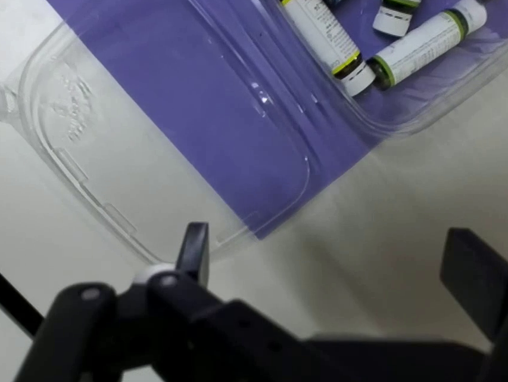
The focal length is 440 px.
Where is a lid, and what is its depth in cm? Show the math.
Position in the image: (152, 112)
Edges: (63, 23), (267, 231)
Size in pixels = sqrt((267 - 63)^2 + (231 - 23)^2) = 291 px
Actual size ≈ 19.3 cm
Distance from the camera = focal length * actual size / size in pixels = 440 * 19.3 / 291 = 29.2 cm
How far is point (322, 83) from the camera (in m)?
0.295
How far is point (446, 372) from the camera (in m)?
0.087
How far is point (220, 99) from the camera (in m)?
0.295
